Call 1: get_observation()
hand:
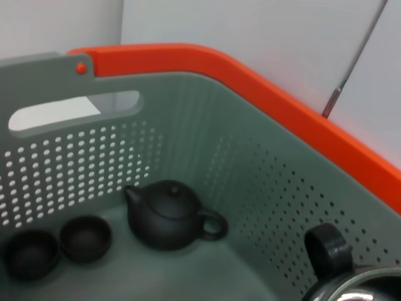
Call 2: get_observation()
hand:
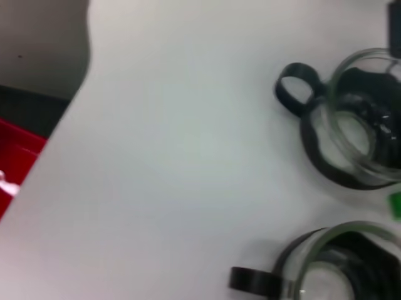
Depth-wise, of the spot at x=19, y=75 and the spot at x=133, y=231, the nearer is the spot at x=133, y=231.
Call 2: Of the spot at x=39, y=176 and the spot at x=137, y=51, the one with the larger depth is the spot at x=137, y=51.
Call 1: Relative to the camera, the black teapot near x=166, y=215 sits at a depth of 371mm.
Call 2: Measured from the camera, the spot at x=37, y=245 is 199mm away.
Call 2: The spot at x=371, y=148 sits 248mm from the camera.
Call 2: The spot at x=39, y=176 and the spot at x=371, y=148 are 203mm apart.
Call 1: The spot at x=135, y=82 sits 330mm from the camera.
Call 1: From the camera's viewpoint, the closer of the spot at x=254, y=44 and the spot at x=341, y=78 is the spot at x=341, y=78.
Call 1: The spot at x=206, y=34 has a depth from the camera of 427mm.
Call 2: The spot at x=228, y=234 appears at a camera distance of 219mm.
